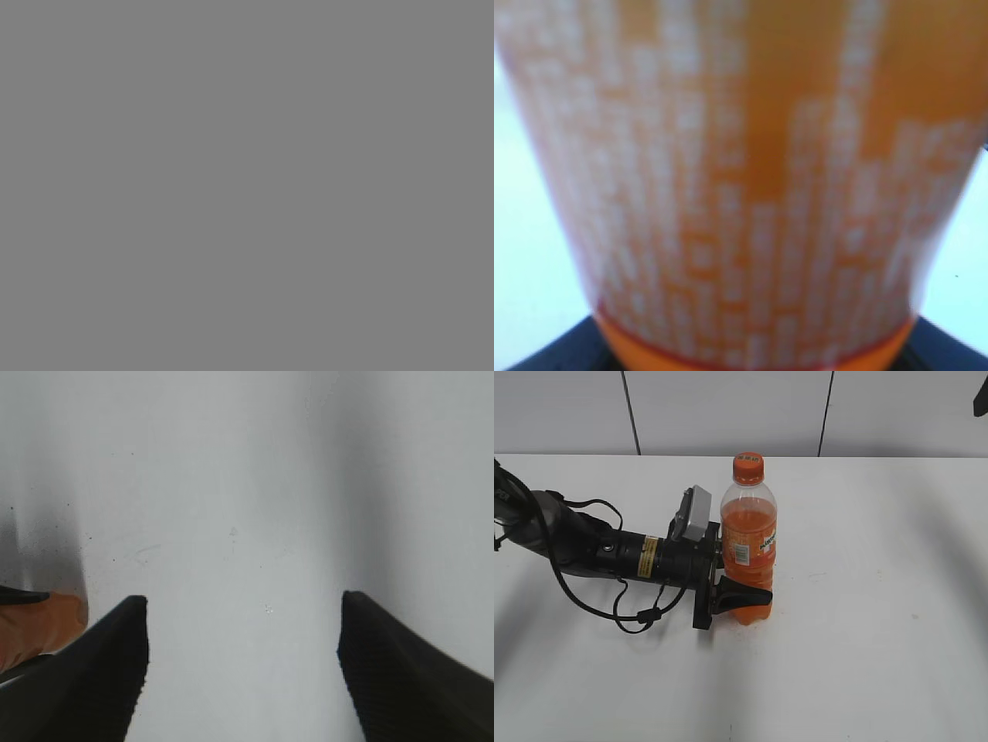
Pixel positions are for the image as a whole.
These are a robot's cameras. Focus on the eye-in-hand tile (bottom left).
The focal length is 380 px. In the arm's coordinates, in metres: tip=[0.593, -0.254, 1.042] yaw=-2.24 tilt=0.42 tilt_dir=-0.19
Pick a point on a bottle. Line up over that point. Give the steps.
Bottle: pixel (39, 621)
Where the gripper would land: (293, 553)
Error right in the picture ≈ -0.231 m
Error up in the picture ≈ -0.060 m
Picture right, in the arm's axes = (cos(yaw), sin(yaw)) = (cos(-2.24), sin(-2.24)) = (-0.620, -0.784)
Picture up, in the arm's axes = (-sin(yaw), cos(yaw)) = (0.784, -0.620)
Move = error right × picture right + error up × picture up = -0.231 × (-0.620, -0.784) + (-0.060) × (0.784, -0.620) = (0.096, 0.218) m
Target = tip + move = (0.593, -0.254) + (0.096, 0.218) = (0.689, -0.036) m
Length of the move = √(0.096² + 0.218²) = 0.238 m
Lined up to begin with (within 0.02 m)? 0.238 ≥ 0.02, so no
